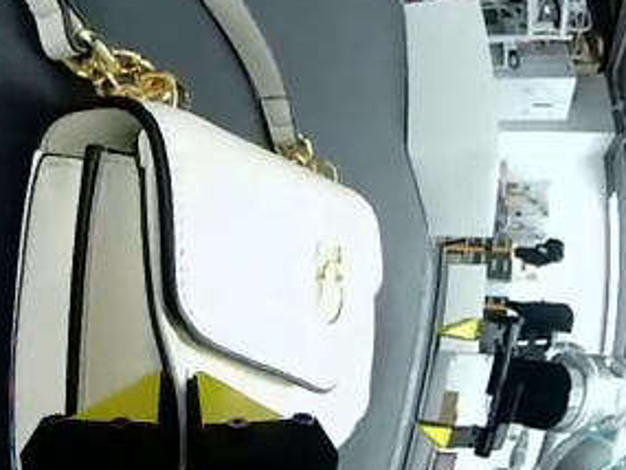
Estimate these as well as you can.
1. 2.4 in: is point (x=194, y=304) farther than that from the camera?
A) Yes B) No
A) Yes
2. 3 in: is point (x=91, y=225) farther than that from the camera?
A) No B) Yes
B) Yes
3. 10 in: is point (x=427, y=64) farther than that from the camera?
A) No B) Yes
B) Yes
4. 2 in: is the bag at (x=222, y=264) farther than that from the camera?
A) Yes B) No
A) Yes
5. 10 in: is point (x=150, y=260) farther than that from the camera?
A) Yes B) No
B) No
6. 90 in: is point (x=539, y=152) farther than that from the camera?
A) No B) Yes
B) Yes
